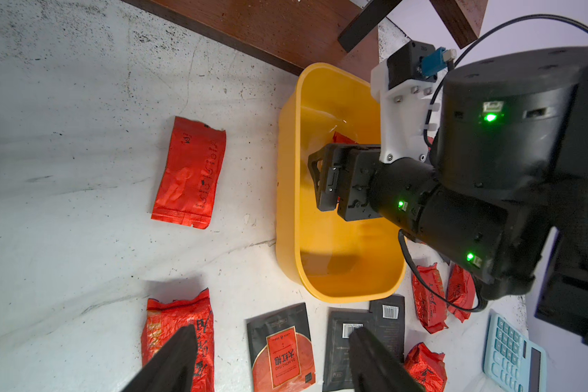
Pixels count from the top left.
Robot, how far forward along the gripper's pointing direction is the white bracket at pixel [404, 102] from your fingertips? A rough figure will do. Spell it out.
Sixteen centimetres.
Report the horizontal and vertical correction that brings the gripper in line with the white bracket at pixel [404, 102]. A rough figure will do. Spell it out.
Eleven centimetres right, seven centimetres up.
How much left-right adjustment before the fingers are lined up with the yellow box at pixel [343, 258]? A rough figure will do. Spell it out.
Nine centimetres right.
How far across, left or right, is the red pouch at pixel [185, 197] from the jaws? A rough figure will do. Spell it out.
Nine centimetres left.
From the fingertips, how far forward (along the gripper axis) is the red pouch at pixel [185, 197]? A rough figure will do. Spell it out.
Fifteen centimetres.
